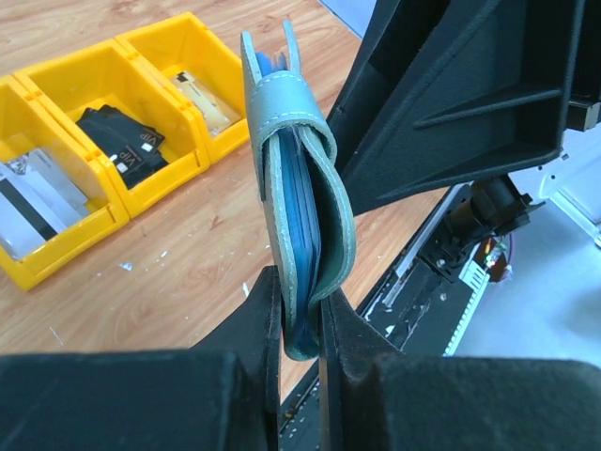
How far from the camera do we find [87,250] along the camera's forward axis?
43.6cm

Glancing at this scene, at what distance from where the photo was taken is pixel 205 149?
0.492 metres

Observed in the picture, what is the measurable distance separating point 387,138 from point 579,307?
29.20 inches

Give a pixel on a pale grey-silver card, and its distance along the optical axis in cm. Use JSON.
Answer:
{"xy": [15, 203], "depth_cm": 41.4}

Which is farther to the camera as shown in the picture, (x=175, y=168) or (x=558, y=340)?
(x=558, y=340)

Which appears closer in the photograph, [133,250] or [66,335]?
[66,335]

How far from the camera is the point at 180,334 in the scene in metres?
0.432

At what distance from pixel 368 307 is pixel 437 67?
0.443 m

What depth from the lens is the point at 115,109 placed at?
1.686 feet

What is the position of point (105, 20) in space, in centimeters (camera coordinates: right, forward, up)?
(-28.1, 58.7, 29.6)

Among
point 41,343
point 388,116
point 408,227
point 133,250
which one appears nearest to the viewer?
point 388,116

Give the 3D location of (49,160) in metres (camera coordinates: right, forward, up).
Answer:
(-0.281, 0.456, 0.073)

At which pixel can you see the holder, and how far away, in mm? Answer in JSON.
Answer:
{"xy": [301, 189], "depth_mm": 112}

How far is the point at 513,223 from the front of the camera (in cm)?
52.9

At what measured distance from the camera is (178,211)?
0.494 m

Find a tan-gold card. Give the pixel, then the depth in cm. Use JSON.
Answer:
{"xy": [203, 94], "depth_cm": 57.7}

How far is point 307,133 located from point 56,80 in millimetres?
449

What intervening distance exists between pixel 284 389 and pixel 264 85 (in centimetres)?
8.8

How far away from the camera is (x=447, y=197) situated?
0.677 metres

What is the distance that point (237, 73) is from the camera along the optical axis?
54.5 centimetres
